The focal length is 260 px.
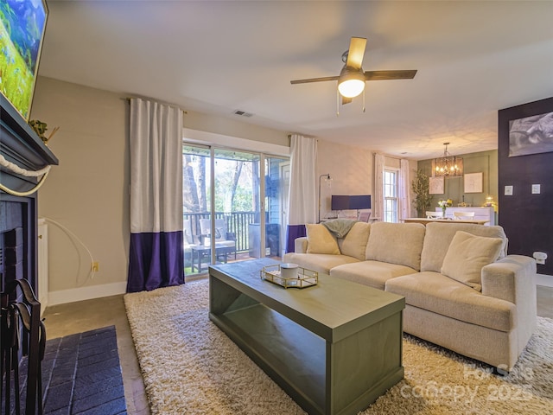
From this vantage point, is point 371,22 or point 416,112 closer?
point 371,22

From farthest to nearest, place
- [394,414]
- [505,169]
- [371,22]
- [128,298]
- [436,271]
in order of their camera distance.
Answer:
[505,169] → [128,298] → [436,271] → [371,22] → [394,414]

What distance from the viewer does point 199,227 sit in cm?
394

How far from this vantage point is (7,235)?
1566 millimetres

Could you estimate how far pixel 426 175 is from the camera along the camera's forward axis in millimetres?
7727

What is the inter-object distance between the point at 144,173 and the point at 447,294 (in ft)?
11.0

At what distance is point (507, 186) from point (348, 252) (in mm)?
2641

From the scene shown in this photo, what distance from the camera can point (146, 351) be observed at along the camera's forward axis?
1.84 meters

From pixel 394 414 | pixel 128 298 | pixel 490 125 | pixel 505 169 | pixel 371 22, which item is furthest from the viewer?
pixel 490 125

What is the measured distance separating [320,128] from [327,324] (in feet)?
13.2

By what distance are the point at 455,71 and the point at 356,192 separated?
12.1ft

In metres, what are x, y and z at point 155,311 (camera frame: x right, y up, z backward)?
(-1.19, -1.03, -2.54)

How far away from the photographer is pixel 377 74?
2.15 meters

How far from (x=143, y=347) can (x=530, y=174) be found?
4.99 metres

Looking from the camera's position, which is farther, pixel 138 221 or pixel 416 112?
pixel 416 112

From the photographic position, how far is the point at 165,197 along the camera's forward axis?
11.0ft

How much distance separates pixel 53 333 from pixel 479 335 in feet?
10.6

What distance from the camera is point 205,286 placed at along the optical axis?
334cm

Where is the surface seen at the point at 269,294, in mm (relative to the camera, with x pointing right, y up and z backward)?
(-46, -547, -1620)

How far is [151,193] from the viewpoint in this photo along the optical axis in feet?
10.8

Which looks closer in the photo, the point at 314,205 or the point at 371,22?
the point at 371,22

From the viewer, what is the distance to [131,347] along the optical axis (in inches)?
77.0

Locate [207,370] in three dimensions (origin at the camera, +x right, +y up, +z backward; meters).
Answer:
(-0.43, -1.03, -1.63)
